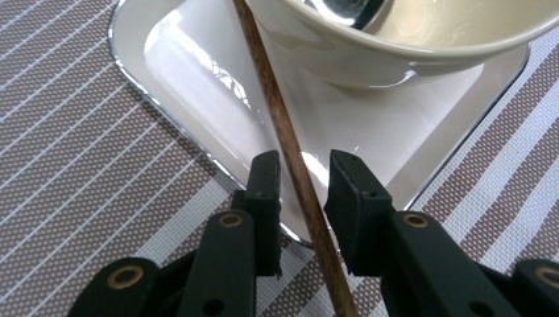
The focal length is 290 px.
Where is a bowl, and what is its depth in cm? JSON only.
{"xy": [437, 36], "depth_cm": 12.9}
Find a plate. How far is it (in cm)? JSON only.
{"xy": [402, 126], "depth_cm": 13.7}
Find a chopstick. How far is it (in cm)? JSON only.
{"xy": [328, 262], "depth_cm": 9.0}
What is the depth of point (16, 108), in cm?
13.2
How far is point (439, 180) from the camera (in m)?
0.14
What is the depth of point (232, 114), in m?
0.14
